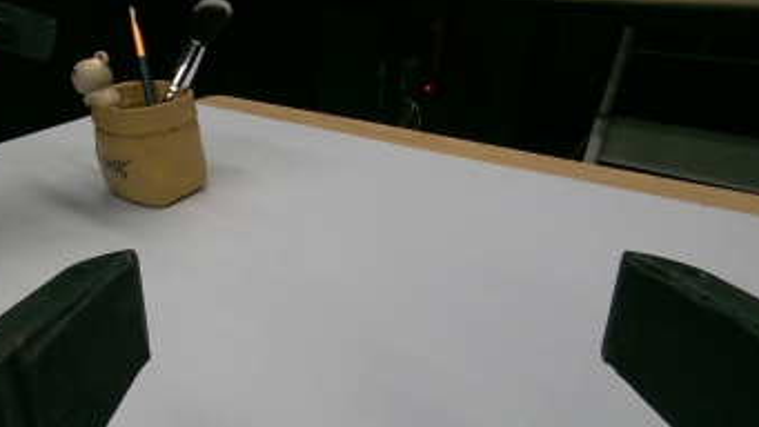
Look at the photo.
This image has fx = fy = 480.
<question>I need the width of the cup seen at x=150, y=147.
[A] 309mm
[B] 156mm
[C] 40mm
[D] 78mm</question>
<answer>D</answer>
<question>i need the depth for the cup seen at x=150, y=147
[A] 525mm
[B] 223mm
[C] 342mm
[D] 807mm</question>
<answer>C</answer>
